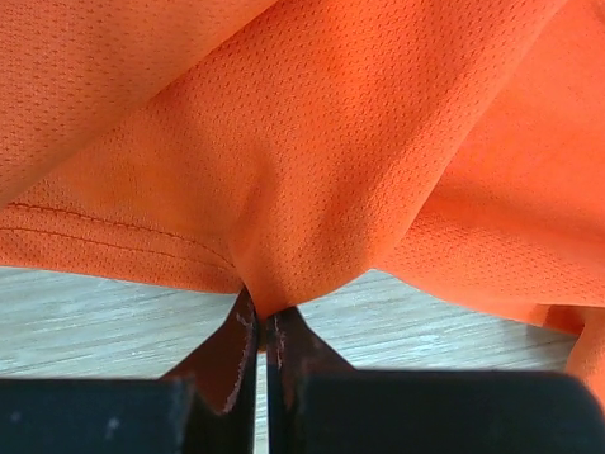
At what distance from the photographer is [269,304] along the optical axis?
12.3cm

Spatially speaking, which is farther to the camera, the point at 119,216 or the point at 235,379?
the point at 119,216

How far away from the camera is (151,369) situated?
0.158 meters

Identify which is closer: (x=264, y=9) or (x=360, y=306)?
(x=264, y=9)

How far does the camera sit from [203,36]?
0.098m

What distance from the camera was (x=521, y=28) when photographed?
0.103 m

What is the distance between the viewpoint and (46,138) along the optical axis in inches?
3.93

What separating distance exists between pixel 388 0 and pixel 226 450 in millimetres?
94

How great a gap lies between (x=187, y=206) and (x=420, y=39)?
69 millimetres

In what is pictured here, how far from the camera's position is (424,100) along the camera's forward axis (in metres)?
0.109

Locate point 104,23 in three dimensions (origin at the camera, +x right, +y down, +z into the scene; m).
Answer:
(-0.037, -0.038, 0.092)

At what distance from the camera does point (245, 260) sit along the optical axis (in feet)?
0.417

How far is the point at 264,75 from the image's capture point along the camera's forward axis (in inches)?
4.34

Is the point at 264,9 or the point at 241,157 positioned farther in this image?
the point at 241,157

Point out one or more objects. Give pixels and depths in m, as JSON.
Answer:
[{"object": "orange cloth", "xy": [270, 270], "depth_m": 0.124}]

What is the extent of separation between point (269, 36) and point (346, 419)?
9.2 cm

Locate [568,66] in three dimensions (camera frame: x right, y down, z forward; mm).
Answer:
(70, -42, 134)

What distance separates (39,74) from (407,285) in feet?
0.381
